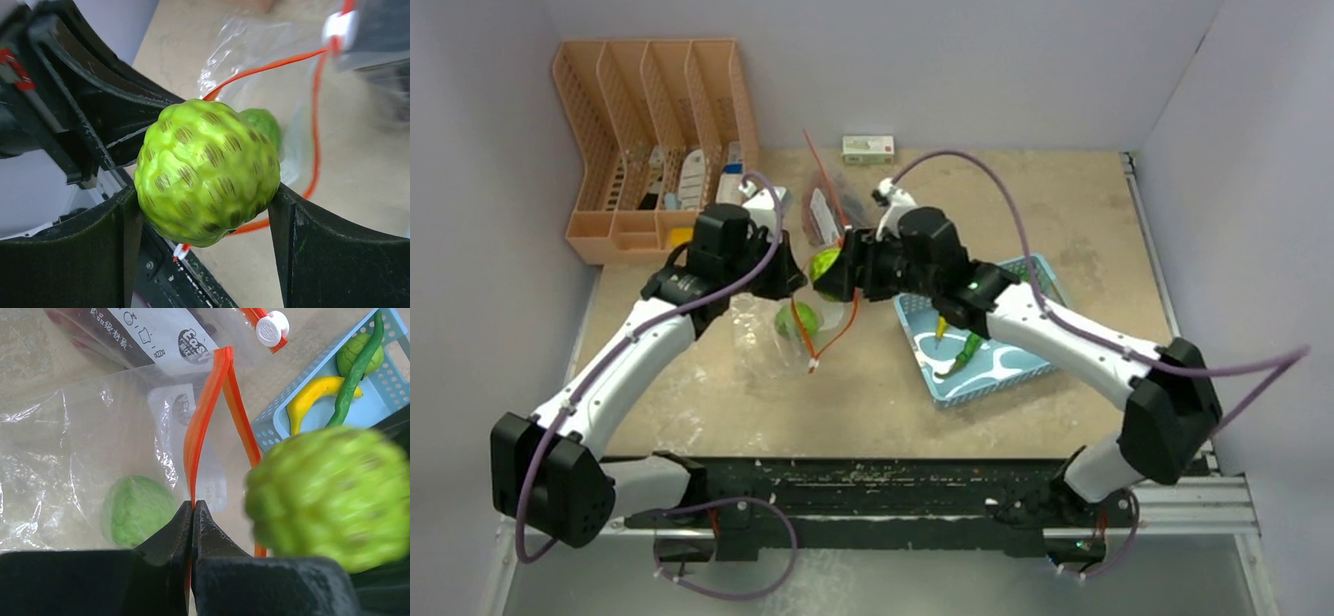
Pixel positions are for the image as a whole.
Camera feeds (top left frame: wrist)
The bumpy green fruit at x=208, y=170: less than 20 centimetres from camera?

yes

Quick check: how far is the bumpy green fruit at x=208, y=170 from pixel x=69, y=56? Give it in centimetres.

It's about 9.0 centimetres.

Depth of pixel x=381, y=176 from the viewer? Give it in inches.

10.9 inches from the camera.

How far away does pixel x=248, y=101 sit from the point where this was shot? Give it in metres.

About 0.389 metres.

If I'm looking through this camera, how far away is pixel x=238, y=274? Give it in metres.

0.372 metres from the camera.

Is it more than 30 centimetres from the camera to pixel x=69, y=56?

no

